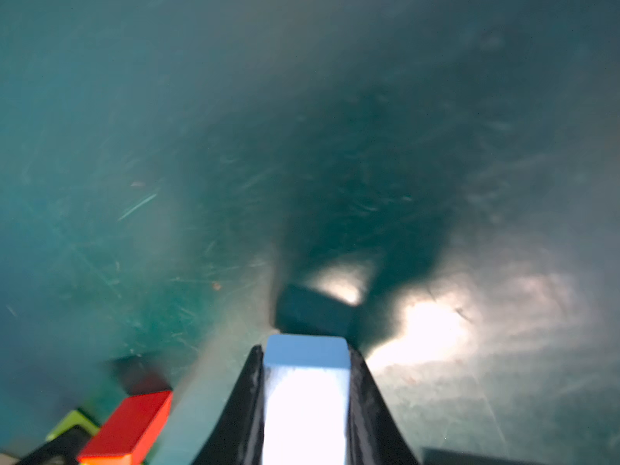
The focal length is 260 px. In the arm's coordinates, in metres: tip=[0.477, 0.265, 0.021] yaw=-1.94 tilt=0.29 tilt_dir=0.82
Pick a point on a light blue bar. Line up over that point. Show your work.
Light blue bar: at (307, 350)
Spot straight below the gripper: (305, 377)
Offset right in the picture ≈ 0.001 m
Offset up in the picture ≈ 0.015 m
Picture right, in the arm's axes = (cos(yaw), sin(yaw)) = (cos(-1.94), sin(-1.94)) = (-0.361, -0.933)
Picture up, in the arm's axes = (-sin(yaw), cos(yaw)) = (0.933, -0.361)
Move = offset right * picture right + offset up * picture up = 0.001 * (-0.361, -0.933) + 0.015 * (0.933, -0.361) = (0.014, -0.006) m
New position = tip + move = (0.477, 0.265) + (0.014, -0.006) = (0.491, 0.259) m
Length of the move = sqrt(0.014^2 + (-0.006)^2) = 0.015 m
Already lined up (within 0.02 m)? 0.015 < 0.02, so yes
